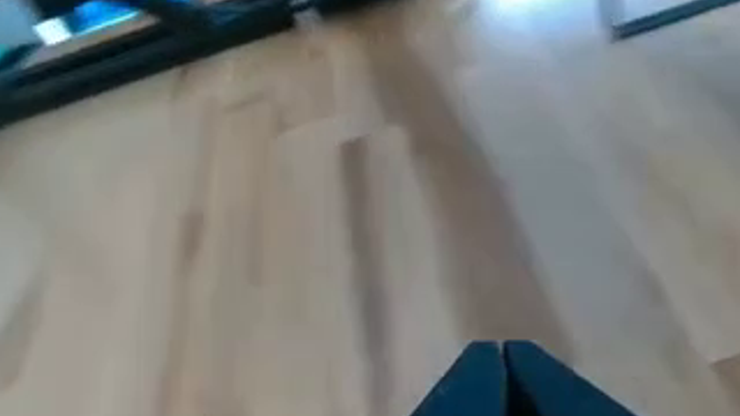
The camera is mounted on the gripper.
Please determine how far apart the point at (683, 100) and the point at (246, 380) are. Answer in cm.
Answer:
My estimate is 27.5 centimetres.
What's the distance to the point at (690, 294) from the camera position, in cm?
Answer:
Depth: 29.8 centimetres.
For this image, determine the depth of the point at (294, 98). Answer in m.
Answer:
That's 0.557 metres.
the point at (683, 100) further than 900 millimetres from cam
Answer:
no
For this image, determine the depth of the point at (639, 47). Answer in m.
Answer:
0.465 metres, roughly.
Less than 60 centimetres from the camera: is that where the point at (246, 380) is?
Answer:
yes
